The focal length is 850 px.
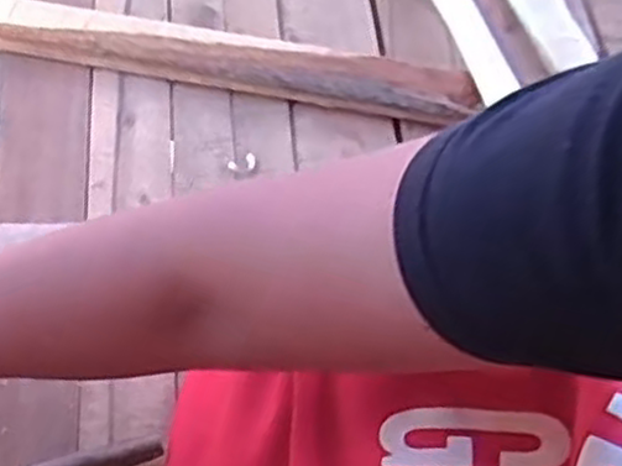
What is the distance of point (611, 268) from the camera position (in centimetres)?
25.9

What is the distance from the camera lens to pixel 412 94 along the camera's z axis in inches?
29.77

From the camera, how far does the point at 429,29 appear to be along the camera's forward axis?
827 millimetres

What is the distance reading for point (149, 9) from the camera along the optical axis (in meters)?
0.824

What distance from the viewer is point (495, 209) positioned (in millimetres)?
283

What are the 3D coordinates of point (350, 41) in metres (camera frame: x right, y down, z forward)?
(0.028, -0.170, 0.830)

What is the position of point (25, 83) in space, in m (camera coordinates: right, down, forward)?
(-0.259, -0.135, 0.756)

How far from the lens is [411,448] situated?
1.496ft

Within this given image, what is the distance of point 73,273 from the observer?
0.382m

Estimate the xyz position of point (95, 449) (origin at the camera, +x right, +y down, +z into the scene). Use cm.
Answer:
(-14.7, 14.8, 55.4)

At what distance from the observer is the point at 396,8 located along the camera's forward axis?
0.848 metres

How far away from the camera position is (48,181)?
675mm

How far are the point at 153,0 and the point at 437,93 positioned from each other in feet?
0.932
